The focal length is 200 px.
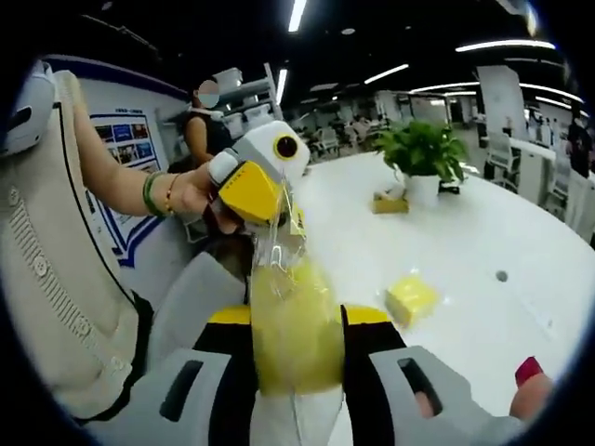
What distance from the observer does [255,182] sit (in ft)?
0.305

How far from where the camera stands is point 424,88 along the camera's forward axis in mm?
3507

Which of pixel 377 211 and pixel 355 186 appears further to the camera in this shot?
pixel 355 186

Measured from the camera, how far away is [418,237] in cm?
50.4

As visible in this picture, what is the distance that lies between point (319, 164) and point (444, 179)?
4.312ft

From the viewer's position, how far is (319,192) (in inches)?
41.36

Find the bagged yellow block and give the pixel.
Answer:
[293,330]

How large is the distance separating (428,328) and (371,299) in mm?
143

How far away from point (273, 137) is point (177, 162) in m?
2.440

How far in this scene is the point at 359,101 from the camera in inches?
177.18

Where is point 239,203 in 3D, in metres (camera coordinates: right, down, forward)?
(-0.028, -0.008, 0.091)

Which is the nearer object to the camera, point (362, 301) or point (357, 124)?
point (362, 301)

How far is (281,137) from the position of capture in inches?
7.36

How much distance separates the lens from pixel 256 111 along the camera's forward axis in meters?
2.126

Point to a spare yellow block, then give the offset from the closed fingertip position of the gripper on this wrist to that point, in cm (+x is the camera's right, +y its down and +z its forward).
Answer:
[410,299], offset (19.4, 9.2, 17.2)

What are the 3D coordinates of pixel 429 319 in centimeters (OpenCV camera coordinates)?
(25.0, 19.0, 27.9)

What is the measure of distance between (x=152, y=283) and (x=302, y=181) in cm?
157.3

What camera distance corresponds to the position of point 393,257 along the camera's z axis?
466 mm

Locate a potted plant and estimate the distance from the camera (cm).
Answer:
(422,153), 51.5 cm

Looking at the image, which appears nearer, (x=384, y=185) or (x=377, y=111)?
(x=384, y=185)
